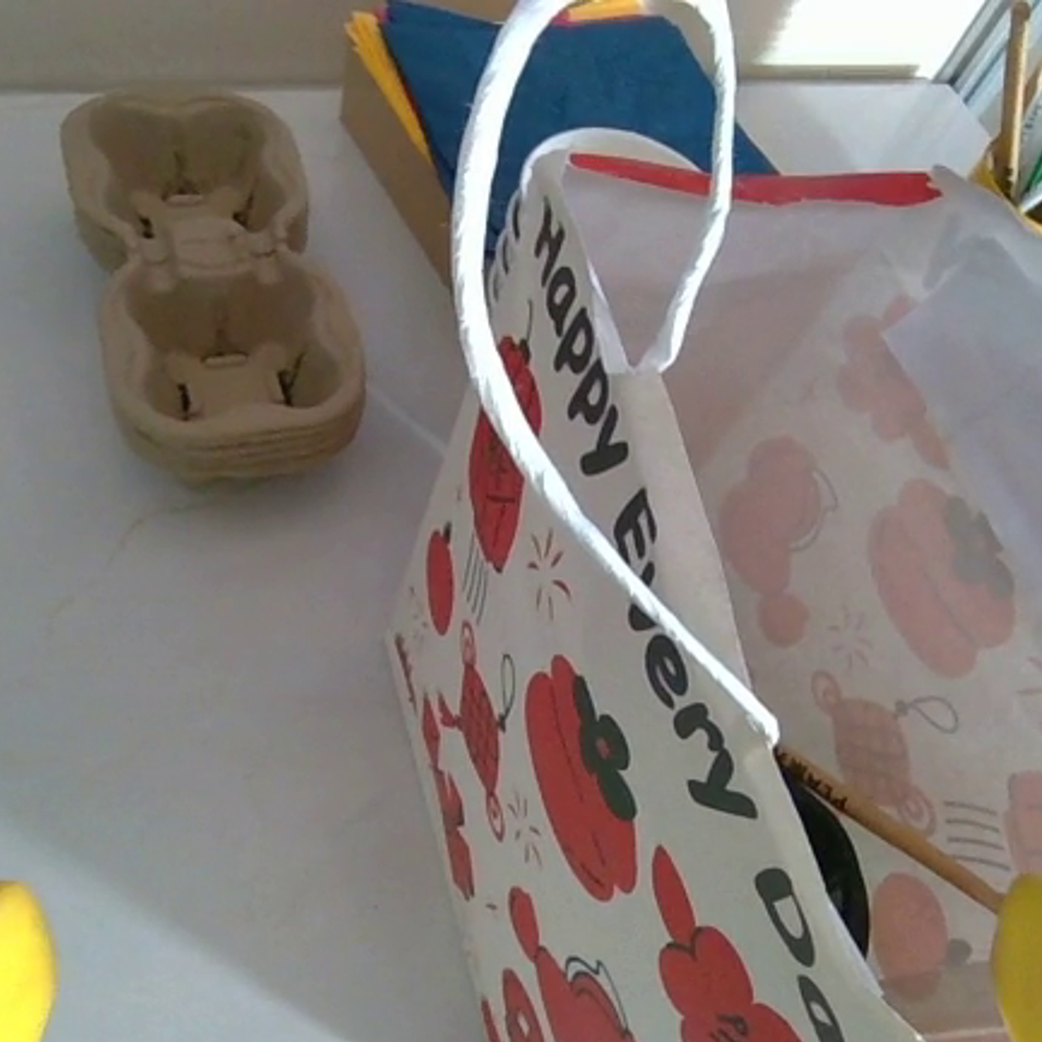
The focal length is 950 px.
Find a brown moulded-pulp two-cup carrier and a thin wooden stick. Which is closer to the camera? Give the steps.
Brown moulded-pulp two-cup carrier: at (232, 350), depth ~ 44.1 cm
Thin wooden stick: at (975, 891), depth ~ 27.1 cm
Comparison: 27.1 < 44.1
Answer: thin wooden stick
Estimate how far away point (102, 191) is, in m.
0.424
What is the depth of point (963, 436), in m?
0.255
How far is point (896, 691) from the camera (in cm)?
29.6
